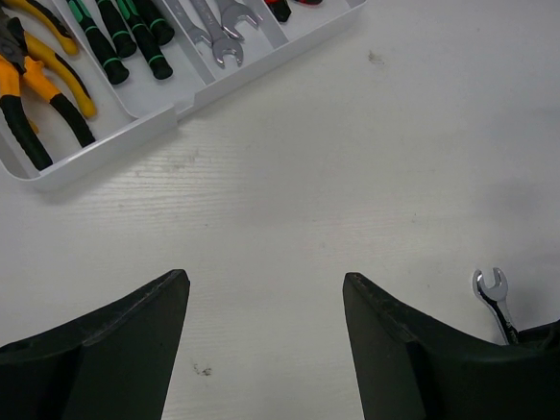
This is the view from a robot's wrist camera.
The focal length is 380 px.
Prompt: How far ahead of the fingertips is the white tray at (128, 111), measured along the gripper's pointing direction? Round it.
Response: 0.21 metres.

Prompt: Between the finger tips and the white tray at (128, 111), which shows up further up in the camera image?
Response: The white tray at (128, 111).

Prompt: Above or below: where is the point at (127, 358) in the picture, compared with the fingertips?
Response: Below.

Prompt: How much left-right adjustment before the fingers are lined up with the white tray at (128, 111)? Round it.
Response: 0.13 metres left.

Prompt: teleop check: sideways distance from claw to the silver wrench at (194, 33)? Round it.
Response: 0.08 metres left.

